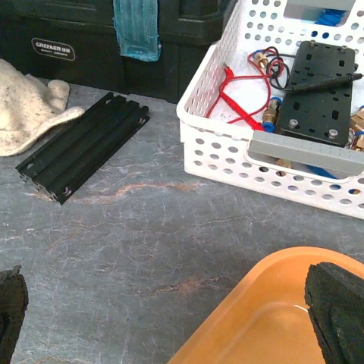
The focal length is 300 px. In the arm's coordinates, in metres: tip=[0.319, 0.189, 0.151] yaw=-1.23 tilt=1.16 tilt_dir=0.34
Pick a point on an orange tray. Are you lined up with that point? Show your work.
Orange tray: at (286, 319)
Spot straight below the gripper: (160, 356)
Gap right in the image ≈ 0.091 m
Gap up in the image ≈ 0.023 m
Image right, in the arm's axes = (cos(yaw), sin(yaw)) = (cos(-1.23), sin(-1.23)) = (0.334, -0.942)
Image up, in the arm's axes = (-sin(yaw), cos(yaw)) = (0.942, 0.334)
Move = gap right * image right + gap up * image up = 0.091 * (0.334, -0.942) + 0.023 * (0.942, 0.334) = (0.052, -0.078) m
Target = tip + move = (0.319, 0.189) + (0.052, -0.078) = (0.371, 0.111) m
Length of the move = sqrt(0.052^2 + (-0.078)^2) = 0.094 m
Lined up (within 0.02 m)? 0.094 >= 0.02, so no
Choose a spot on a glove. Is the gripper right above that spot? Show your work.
Glove: at (6, 114)
Spot straight below the gripper: (160, 356)
Gap right in the image ≈ -0.168 m
Gap up in the image ≈ 0.222 m
Image right, in the arm's axes = (cos(yaw), sin(yaw)) = (cos(-1.23), sin(-1.23)) = (0.334, -0.942)
Image up, in the arm's axes = (-sin(yaw), cos(yaw)) = (0.942, 0.334)
Move = gap right * image right + gap up * image up = -0.168 * (0.334, -0.942) + 0.222 * (0.942, 0.334) = (0.153, 0.232) m
Target = tip + move = (0.319, 0.189) + (0.153, 0.232) = (0.472, 0.421) m
Length of the move = sqrt(0.153^2 + 0.232^2) = 0.278 m
Lined up (within 0.02 m)? 0.278 >= 0.02, so no
